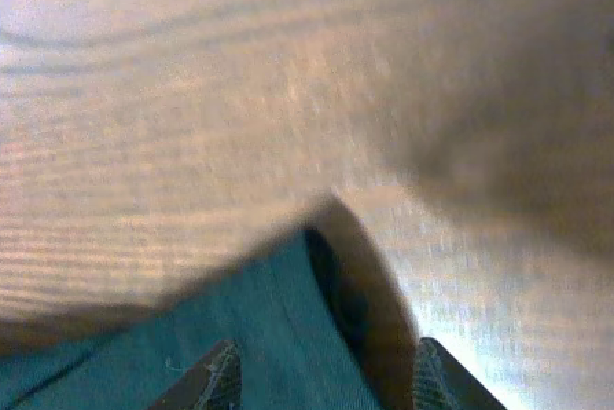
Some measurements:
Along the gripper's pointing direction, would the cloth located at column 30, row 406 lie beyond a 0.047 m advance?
yes
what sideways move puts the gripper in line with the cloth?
0.143 m to the left
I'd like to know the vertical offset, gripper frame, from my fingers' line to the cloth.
0.102 m down
